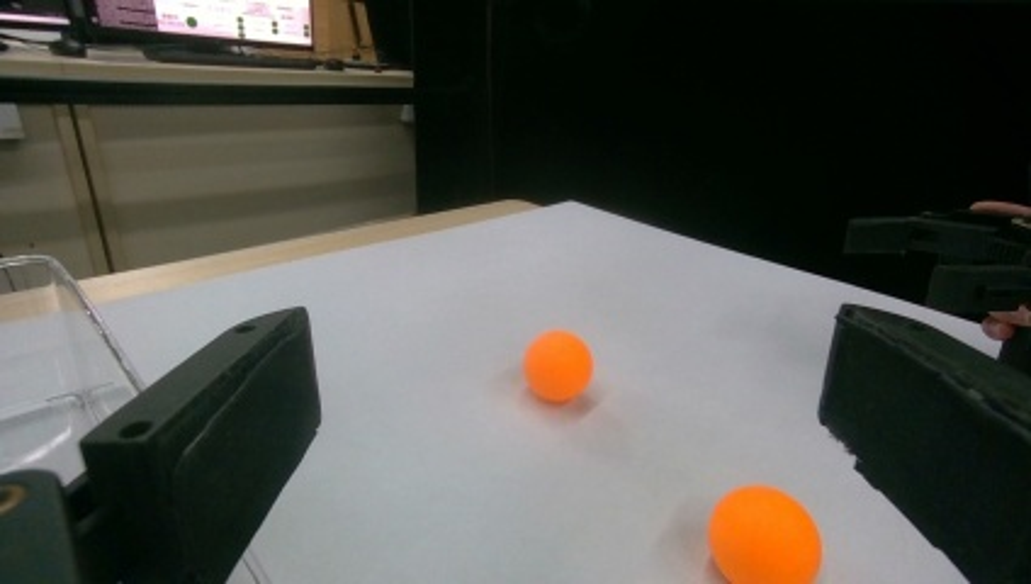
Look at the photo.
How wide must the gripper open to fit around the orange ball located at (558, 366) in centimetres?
3.8 centimetres.
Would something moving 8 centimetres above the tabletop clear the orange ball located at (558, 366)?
Yes.
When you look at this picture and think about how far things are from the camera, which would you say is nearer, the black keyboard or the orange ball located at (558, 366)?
The orange ball.
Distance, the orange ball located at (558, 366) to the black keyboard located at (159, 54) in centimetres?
165.6 centimetres.
